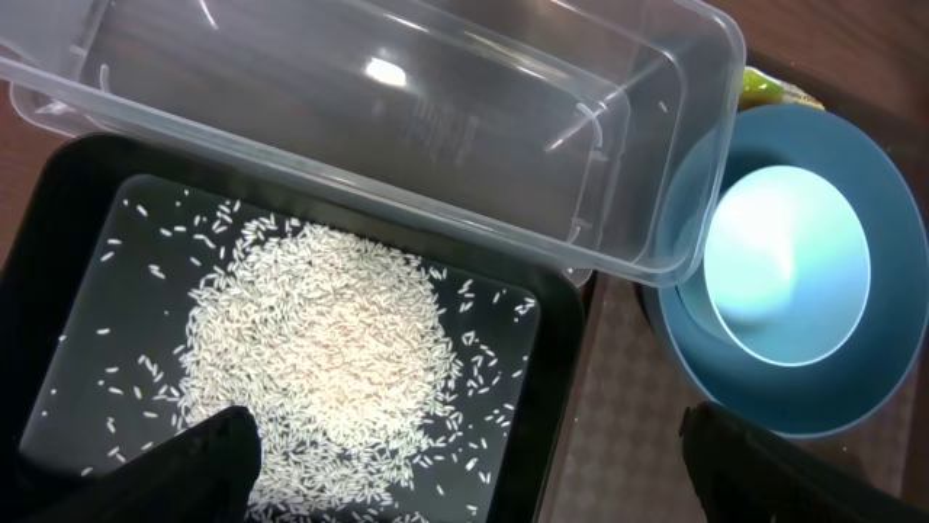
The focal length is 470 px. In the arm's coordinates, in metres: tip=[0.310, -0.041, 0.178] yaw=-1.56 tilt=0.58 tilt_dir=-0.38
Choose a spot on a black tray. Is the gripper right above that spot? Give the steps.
Black tray: pixel (60, 247)
Where the gripper would land: (390, 344)
Offset right in the image ≈ -0.163 m
Offset up in the image ≈ 0.049 m
Image right, in the arm's axes = (cos(yaw), sin(yaw)) = (cos(-1.56), sin(-1.56)) = (0.011, -1.000)
Image up, in the arm's axes = (-sin(yaw), cos(yaw)) = (1.000, 0.011)
Move = offset right × image right + offset up × image up = -0.163 × (0.011, -1.000) + 0.049 × (1.000, 0.011) = (0.047, 0.164) m
Target = tip + move = (0.310, -0.041) + (0.047, 0.164) = (0.357, 0.123) m
Distance to move = √(0.047² + 0.164²) = 0.171 m
Lined up (within 0.02 m)? 0.171 ≥ 0.02, so no
